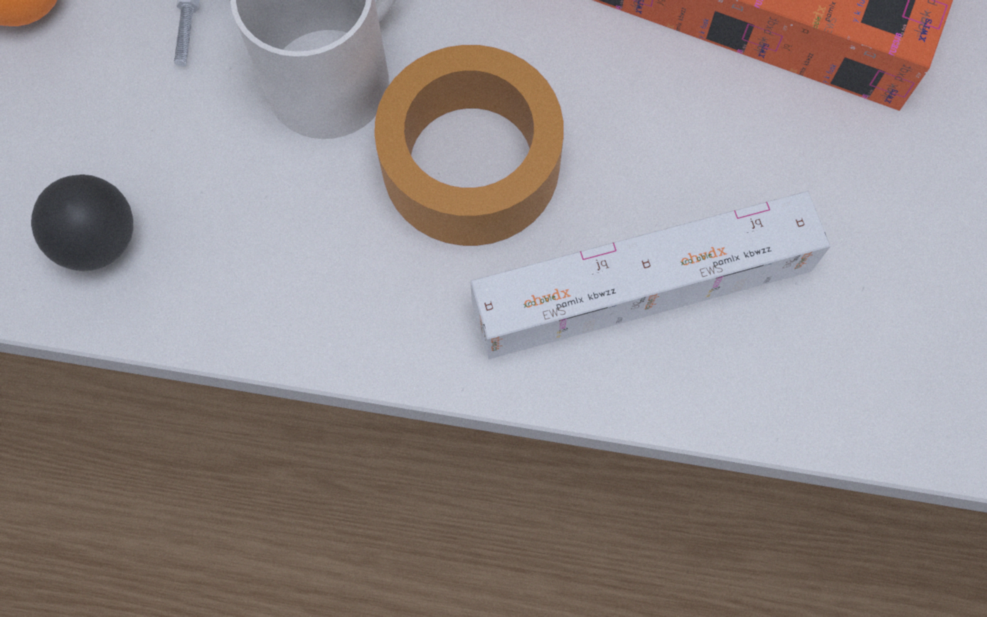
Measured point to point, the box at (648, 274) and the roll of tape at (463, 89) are 0.17 metres apart.
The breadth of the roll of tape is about 0.11 metres.
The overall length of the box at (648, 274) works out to 0.20 metres.
